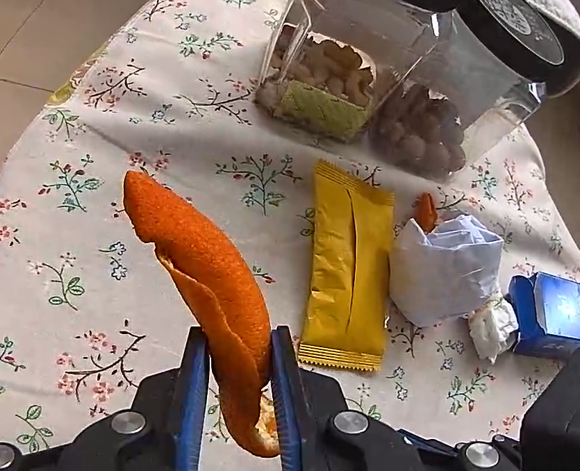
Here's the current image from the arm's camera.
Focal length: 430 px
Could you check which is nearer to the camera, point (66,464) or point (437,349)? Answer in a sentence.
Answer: That's point (66,464).
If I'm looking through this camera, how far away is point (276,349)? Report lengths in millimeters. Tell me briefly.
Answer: Close to 109 mm.
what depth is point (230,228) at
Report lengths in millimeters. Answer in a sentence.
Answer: I'd estimate 270 mm.
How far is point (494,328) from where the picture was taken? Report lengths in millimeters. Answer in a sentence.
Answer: That's 282 mm.
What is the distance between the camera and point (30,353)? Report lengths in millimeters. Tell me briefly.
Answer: About 195 mm.
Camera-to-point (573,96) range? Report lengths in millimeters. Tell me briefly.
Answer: Estimated at 1210 mm.
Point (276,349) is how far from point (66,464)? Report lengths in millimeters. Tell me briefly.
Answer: Around 61 mm.
